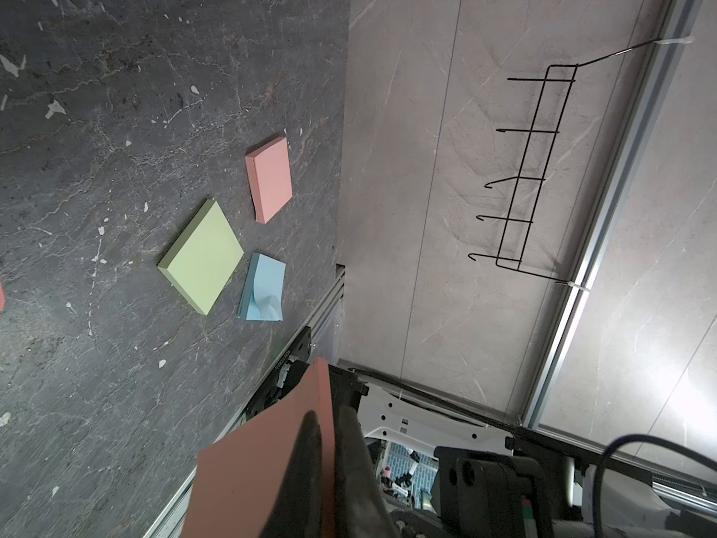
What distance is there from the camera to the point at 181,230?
0.881 ft

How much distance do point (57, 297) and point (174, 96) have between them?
15.7 cm

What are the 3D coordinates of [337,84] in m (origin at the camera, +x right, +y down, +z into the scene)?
(-0.037, -0.298, 0.538)

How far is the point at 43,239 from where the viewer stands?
169 millimetres

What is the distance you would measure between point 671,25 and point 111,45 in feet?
2.21

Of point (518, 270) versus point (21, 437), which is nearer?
point (21, 437)

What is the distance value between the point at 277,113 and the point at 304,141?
0.09m

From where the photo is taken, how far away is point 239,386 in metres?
0.42

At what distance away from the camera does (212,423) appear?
1.240ft

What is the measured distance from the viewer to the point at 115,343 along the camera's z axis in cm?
22.8

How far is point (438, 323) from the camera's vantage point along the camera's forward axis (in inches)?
31.08

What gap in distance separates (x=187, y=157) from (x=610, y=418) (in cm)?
92.2

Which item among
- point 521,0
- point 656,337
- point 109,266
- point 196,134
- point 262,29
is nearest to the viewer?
point 109,266

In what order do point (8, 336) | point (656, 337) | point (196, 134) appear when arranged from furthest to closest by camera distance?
point (656, 337) > point (196, 134) > point (8, 336)

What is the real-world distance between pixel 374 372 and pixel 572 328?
0.47 meters

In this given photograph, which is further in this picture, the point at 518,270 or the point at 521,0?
the point at 518,270

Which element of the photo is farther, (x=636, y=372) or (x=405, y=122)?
(x=636, y=372)

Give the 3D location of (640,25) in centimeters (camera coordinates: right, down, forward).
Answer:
(41.3, -33.8, 49.4)

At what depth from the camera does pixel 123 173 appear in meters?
0.20

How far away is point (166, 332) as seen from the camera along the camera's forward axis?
27.6 cm

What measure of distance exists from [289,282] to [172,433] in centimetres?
25.1

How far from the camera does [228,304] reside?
358 mm

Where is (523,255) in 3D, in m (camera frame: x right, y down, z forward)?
(0.323, -0.028, 0.673)
